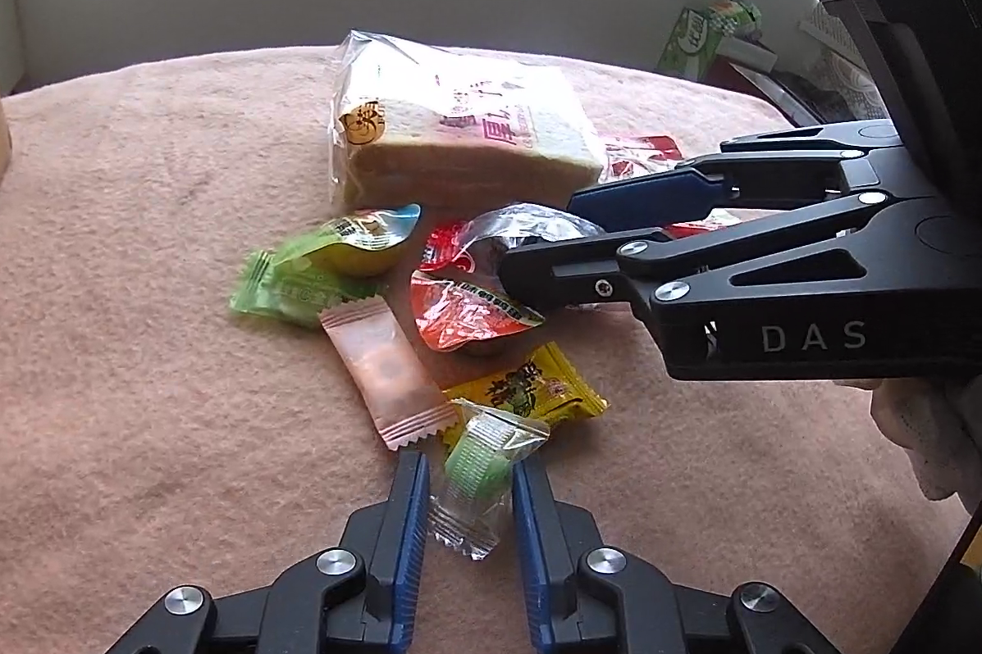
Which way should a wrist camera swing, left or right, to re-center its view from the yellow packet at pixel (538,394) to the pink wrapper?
left
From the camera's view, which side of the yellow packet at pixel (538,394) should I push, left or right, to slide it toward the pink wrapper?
right
